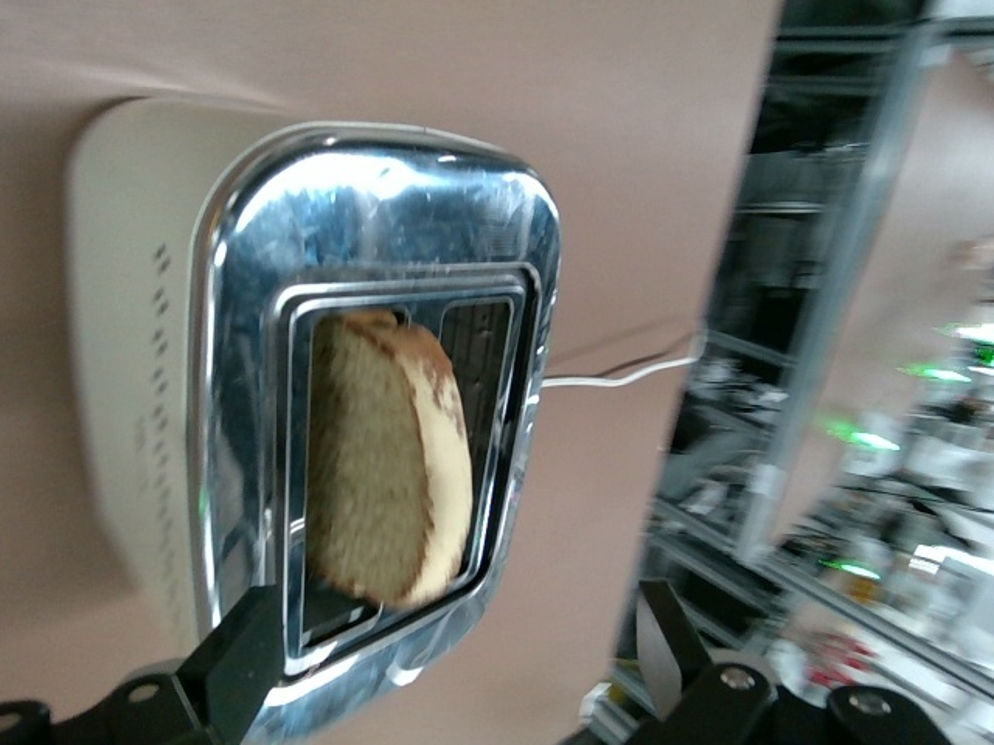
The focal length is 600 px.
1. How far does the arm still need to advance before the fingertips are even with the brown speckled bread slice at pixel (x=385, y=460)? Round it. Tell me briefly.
0.05 metres.
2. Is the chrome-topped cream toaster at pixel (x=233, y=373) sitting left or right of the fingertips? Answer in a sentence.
I'm going with left.
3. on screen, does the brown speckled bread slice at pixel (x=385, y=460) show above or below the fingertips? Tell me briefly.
The brown speckled bread slice at pixel (x=385, y=460) appears above the fingertips in the camera image.
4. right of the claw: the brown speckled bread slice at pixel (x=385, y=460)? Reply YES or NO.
NO
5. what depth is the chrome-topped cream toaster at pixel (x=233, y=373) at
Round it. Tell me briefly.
0.17 metres, roughly.
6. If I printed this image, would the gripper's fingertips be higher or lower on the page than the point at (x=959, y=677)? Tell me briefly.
In the image, the gripper's fingertips appear higher than the point at (x=959, y=677).
